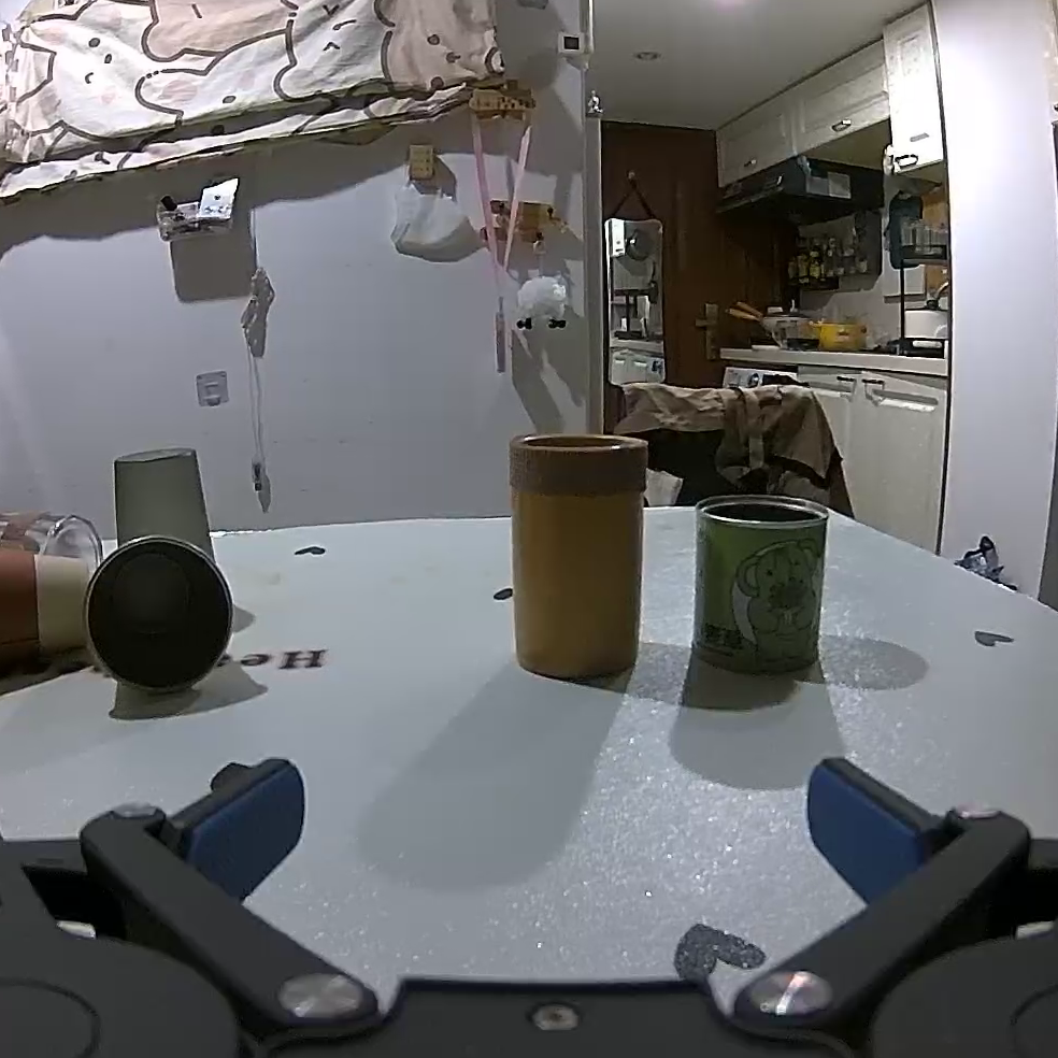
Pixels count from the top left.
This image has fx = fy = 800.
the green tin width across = 7 centimeters
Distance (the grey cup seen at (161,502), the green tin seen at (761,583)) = 39 centimeters
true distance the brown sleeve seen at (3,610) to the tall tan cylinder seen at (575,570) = 34 centimeters
